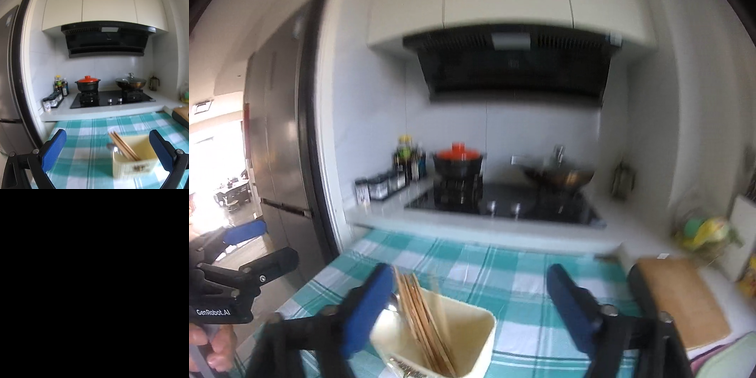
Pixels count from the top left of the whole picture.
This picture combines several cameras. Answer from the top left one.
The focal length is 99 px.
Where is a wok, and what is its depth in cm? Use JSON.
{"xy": [130, 83], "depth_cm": 83.1}
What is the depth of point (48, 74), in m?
0.844
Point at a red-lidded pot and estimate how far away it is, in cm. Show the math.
Location: (88, 84)
Edge pixels: (76, 84), (98, 83)
Size in the image = √((98 − 76)² + (84 − 83)²) = 22 px
Actual size ≈ 20.2 cm
Distance from the camera = focal length × actual size / size in the image = 99 × 20.2 / 22 = 90.9 cm
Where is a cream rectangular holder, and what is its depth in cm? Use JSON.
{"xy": [124, 167], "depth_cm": 24.7}
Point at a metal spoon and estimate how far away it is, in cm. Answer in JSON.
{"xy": [113, 148], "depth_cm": 30.1}
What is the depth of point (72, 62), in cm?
107.4
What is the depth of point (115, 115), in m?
0.718
